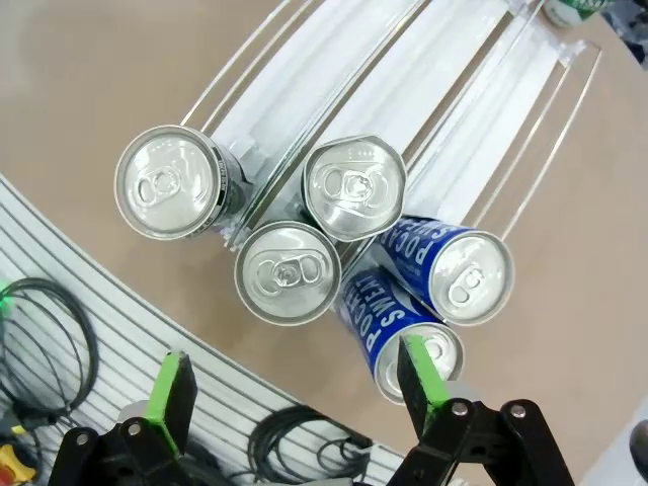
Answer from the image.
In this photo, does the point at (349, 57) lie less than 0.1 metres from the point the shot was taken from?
no
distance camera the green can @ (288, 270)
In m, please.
Approximately 0.171 metres.
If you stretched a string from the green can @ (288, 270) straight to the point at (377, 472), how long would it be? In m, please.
The distance is about 0.490 metres.
